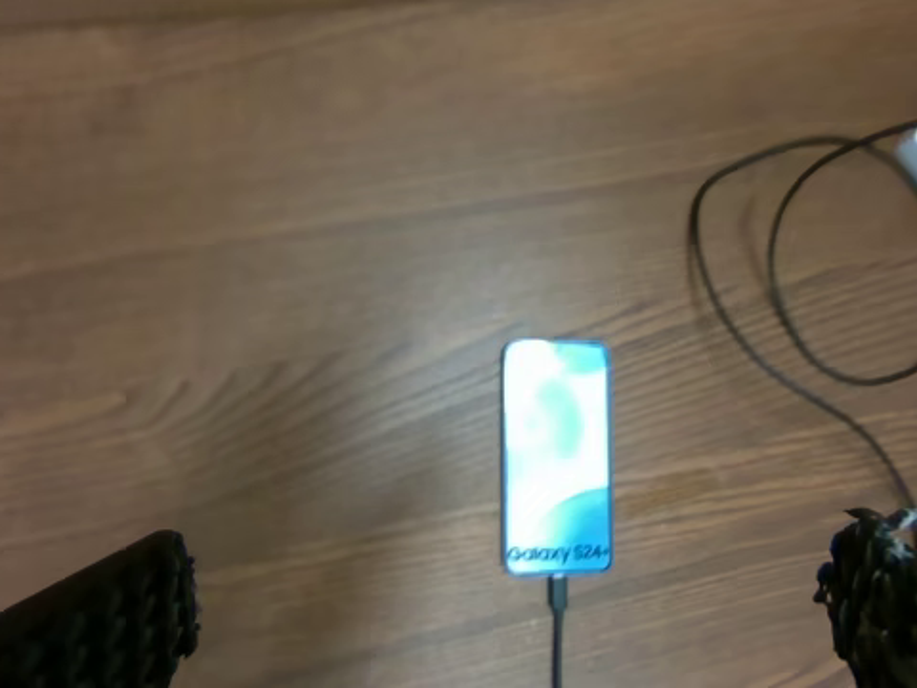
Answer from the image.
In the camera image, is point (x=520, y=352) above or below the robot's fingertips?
above
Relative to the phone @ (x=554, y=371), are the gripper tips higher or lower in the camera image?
lower
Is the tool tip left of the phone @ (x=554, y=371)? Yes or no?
yes
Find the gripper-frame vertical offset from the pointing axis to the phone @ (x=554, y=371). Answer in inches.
down 5.4 in
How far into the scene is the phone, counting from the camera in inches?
17.3 in
